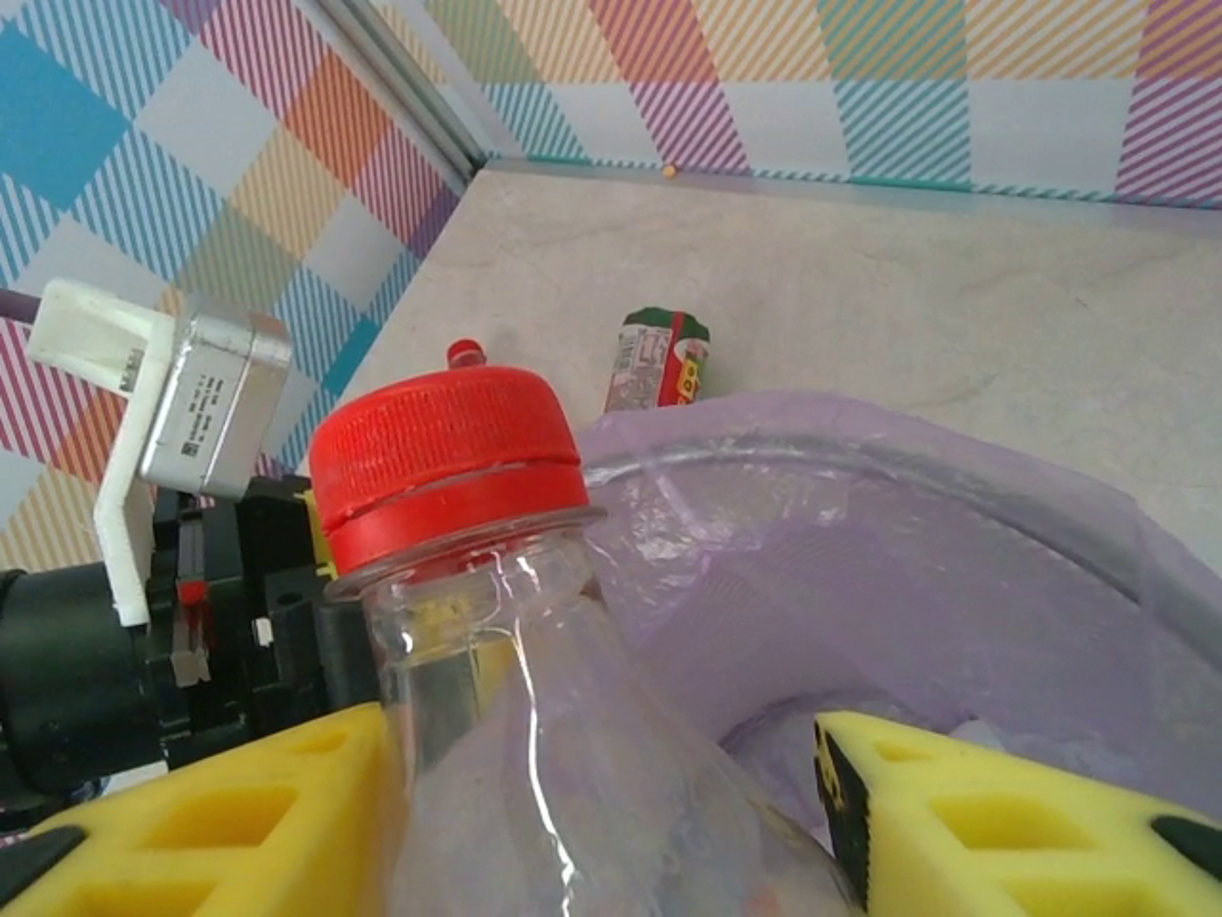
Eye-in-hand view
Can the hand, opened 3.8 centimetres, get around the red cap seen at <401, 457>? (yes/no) yes
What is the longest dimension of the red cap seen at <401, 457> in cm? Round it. 3 centimetres
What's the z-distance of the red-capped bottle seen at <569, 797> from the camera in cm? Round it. 7 centimetres
